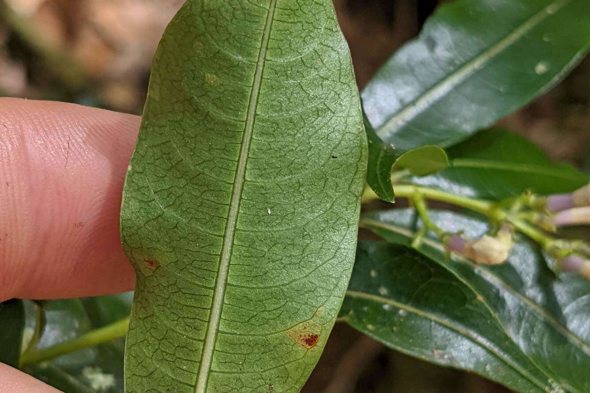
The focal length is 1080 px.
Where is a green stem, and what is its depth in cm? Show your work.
Location: (77, 342)
Edges: (20, 362), (128, 325)
Apparent size = sqrt((128 - 20)^2 + (362 - 325)^2) = 114 px
Physical size: about 1.8 cm
Depth = focal length * physical size / apparent size = 1080 * 1.8 / 114 = 17.1 cm
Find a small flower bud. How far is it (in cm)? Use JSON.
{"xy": [484, 247], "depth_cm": 15.3}
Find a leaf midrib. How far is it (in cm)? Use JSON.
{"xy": [234, 202], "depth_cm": 12.6}
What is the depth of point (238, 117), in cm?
12.3
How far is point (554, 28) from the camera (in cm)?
17.0
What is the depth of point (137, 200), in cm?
12.8
